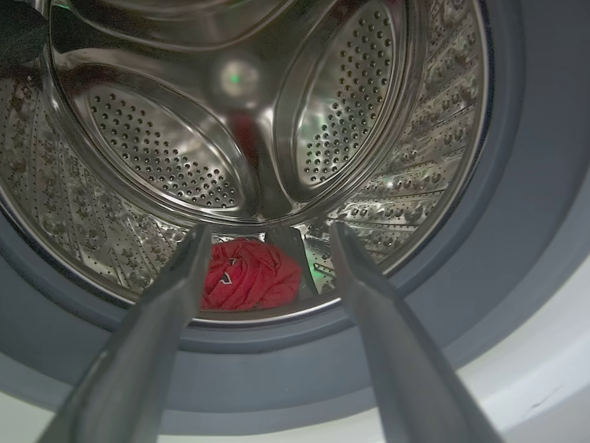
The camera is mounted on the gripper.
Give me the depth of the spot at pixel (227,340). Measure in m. 0.257 m.
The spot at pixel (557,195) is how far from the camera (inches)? 6.5 in.
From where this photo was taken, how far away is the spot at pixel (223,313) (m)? 0.286 m.
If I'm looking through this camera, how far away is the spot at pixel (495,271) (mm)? 202 mm.
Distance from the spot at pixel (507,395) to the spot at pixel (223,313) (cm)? 23.6 cm.
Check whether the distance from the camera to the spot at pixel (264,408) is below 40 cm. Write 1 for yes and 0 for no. 1
